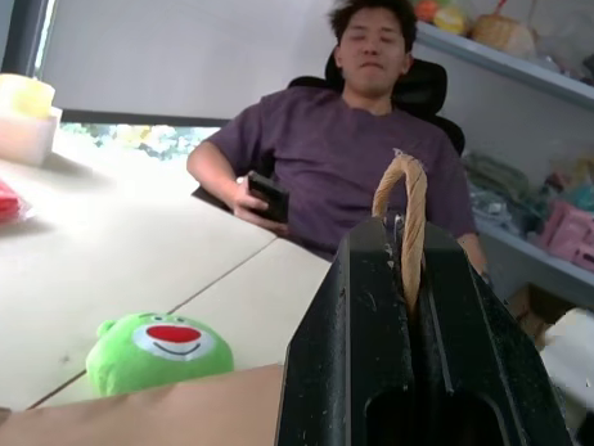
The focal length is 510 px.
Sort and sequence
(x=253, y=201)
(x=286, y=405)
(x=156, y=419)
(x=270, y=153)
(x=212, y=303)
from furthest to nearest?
(x=270, y=153) → (x=253, y=201) → (x=212, y=303) → (x=156, y=419) → (x=286, y=405)

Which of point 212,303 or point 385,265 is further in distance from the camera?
point 212,303

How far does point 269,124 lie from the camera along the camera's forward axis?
3.860 feet

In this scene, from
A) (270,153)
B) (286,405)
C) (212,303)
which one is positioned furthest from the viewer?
(270,153)

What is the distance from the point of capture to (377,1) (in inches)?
42.57

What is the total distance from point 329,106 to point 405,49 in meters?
0.215

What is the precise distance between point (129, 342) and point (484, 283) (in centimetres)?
29.9

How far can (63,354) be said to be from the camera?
1.177ft

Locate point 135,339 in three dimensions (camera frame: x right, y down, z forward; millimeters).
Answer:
(-102, 74, 333)

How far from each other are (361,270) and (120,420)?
238 millimetres

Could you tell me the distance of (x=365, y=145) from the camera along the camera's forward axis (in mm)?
1102

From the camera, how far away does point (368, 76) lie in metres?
1.103

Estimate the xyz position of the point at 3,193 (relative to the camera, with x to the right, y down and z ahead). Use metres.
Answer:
(-0.271, -0.028, 0.489)

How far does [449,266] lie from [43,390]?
12.75 inches

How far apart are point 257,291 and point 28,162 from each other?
32.5 centimetres

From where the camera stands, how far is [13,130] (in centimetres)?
61.0

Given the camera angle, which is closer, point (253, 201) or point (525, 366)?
point (525, 366)

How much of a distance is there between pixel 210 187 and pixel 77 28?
381mm

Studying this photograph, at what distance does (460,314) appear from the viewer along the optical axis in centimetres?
6.4

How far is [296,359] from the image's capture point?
65mm

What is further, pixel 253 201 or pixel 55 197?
pixel 253 201

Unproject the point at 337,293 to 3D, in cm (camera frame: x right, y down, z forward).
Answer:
(0.6, 1.0, 7.2)

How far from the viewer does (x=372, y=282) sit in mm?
70
